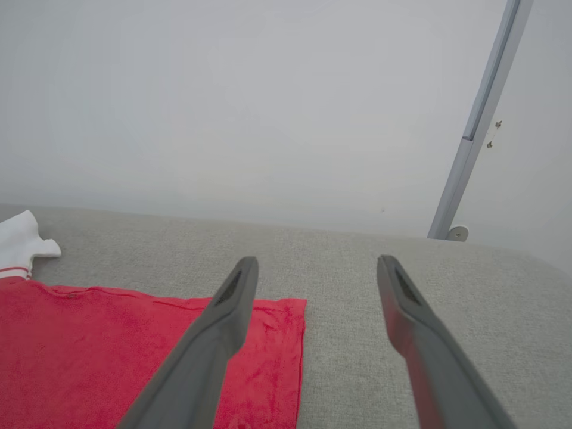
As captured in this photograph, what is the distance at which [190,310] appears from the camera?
272mm

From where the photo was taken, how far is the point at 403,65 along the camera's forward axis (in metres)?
0.439

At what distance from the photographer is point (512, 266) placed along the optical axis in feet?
1.161

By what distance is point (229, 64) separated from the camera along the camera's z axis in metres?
0.460

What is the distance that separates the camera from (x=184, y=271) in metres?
0.322

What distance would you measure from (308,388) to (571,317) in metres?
0.296

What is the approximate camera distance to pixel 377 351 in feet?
0.792

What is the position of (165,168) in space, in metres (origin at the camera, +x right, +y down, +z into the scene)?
(-0.226, -0.087, 0.572)

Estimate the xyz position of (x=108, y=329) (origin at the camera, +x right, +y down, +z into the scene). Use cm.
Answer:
(-14.9, 9.6, 25.5)

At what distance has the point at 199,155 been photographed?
55.2 cm

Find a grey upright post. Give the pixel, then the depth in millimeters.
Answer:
(475, 130), 512 millimeters

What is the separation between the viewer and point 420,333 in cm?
7.0

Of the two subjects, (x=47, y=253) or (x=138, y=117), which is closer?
(x=47, y=253)

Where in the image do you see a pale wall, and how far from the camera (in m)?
(228, 89), 0.484 m

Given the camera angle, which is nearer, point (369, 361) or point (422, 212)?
point (369, 361)

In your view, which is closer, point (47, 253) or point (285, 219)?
point (47, 253)

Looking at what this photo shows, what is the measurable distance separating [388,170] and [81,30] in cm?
53.8

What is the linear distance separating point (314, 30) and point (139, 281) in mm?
406

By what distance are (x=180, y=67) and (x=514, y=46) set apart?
1.767 ft
